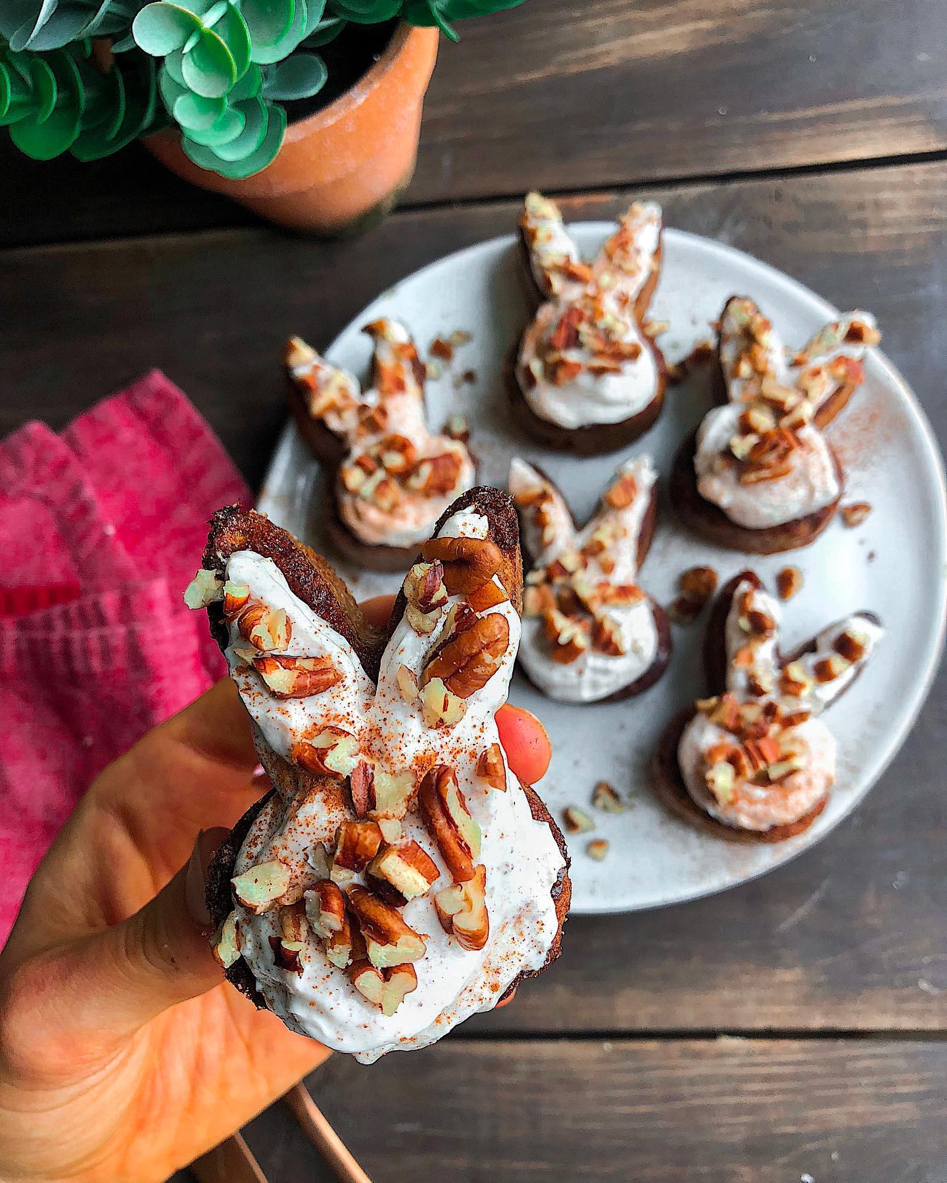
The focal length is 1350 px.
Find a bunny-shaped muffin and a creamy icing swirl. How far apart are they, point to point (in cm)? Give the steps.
Bunny-shaped muffin: pixel (381, 787), depth ~ 24.0 cm
Creamy icing swirl: pixel (316, 822), depth ~ 24.0 cm
Offset in the image plane ~ 1.3 cm
Depth offset = 24.0 - 24.0 = 0.0 cm
Straight-line distance = sqrt(offset in the image plane**2 + depth offset**2) = sqrt(1.3**2 + 0.0**2) = 1.3 cm
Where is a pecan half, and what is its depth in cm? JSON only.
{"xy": [449, 821], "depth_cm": 23.6}
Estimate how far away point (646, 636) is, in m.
0.343
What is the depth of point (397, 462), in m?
0.347
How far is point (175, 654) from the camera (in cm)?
35.9
